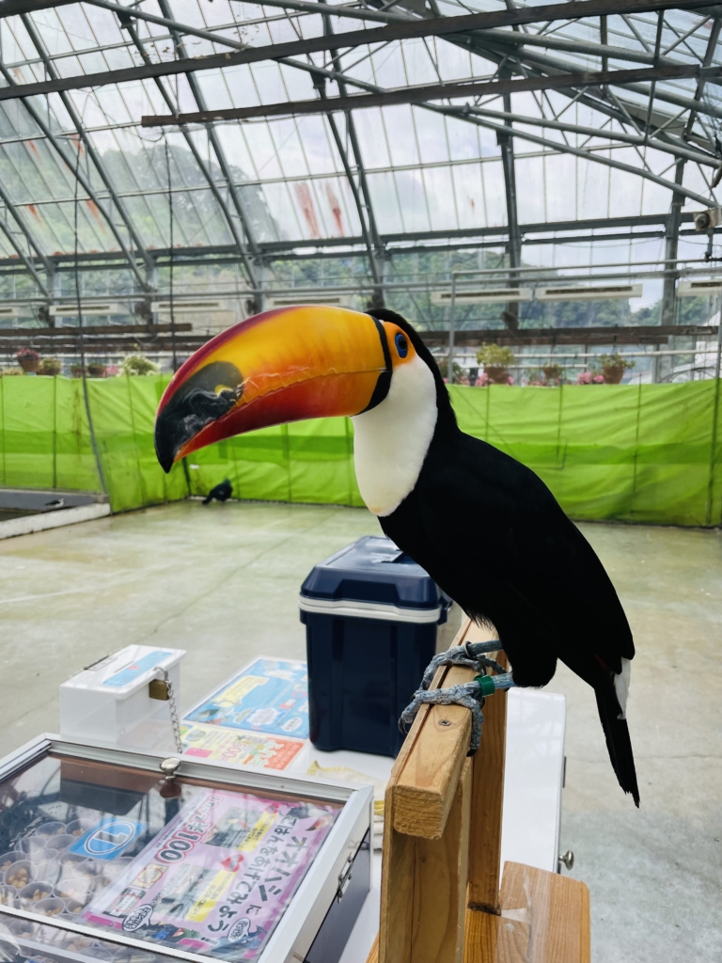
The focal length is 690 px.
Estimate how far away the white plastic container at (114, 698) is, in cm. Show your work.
Endpoints: (59, 700), (178, 700)
True size ≈ 27.6 cm
Apparent size = 178 − 59 = 119 px
Depth = focal length × true size ÷ apparent size = 690 × 27.6 ÷ 119 = 160.0 cm
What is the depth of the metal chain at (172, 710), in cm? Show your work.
Endpoints: (158, 665), (182, 754)
True size ≈ 23.3 cm
Apparent size = √((182 − 158)² + (754 − 665)²) = 92 px
Depth = focal length × true size ÷ apparent size = 690 × 23.3 ÷ 92 = 174.8 cm
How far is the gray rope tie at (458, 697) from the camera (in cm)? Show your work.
Endpoints: (404, 735), (500, 642)
True size ≈ 19.6 cm
Apparent size = √((500 − 404)² + (735 − 642)²) = 134 px
Depth = focal length × true size ÷ apparent size = 690 × 19.6 ÷ 134 = 100.9 cm
